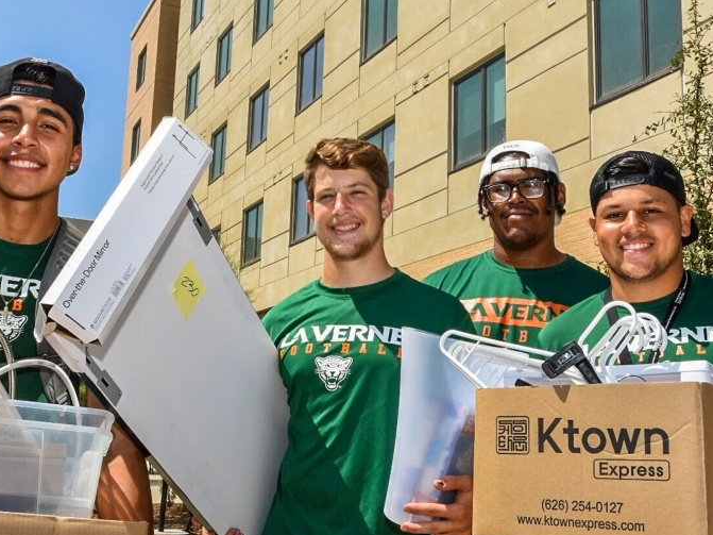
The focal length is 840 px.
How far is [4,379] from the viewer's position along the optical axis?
2.36 metres

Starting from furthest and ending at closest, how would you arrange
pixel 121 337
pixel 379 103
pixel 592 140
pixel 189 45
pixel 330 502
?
pixel 189 45 → pixel 379 103 → pixel 592 140 → pixel 330 502 → pixel 121 337

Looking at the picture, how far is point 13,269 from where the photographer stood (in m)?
2.47

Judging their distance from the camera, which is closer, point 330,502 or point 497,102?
point 330,502

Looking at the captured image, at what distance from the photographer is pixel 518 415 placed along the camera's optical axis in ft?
6.73

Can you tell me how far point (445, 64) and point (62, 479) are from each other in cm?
1217

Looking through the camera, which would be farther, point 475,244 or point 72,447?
point 475,244

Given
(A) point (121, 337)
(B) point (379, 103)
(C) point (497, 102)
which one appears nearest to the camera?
(A) point (121, 337)

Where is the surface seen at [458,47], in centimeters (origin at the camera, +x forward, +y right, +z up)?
(1288, 157, 338)

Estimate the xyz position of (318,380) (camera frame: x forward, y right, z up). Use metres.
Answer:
(2.67, -0.12, -0.36)

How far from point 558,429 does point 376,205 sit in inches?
47.4

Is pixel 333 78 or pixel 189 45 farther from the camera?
pixel 189 45

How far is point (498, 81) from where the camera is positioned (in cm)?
1204

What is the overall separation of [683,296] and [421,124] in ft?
36.7

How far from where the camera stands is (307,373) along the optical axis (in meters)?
2.69

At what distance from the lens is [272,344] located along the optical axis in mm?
2817

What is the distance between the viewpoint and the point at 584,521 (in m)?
1.92

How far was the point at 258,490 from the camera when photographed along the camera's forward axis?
267cm

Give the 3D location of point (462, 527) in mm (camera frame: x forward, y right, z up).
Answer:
(2272, 287, -702)

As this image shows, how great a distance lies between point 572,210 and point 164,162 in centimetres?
891

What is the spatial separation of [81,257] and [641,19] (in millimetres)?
9323

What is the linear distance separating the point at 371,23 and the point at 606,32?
20.4 ft

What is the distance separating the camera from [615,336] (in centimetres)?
223
